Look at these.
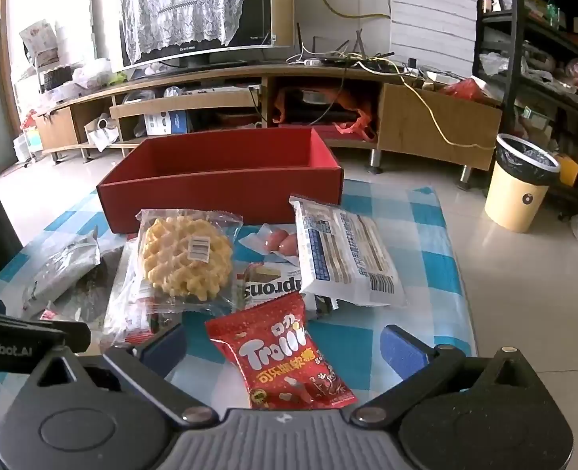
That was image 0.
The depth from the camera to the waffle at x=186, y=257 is 0.224 m.
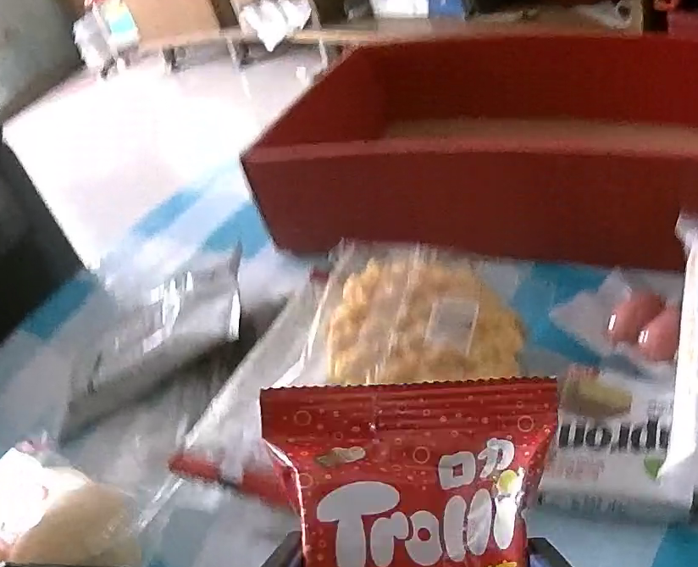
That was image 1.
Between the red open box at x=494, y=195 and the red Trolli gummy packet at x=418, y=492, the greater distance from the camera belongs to the red open box.
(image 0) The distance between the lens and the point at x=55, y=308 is 0.233 m.
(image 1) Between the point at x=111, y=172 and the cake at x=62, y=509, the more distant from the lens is the point at x=111, y=172.
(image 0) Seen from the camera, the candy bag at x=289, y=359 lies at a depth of 0.197 m.
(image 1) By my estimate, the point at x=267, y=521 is 0.246 m from the camera.
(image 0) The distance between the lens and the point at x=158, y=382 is 0.063 m.
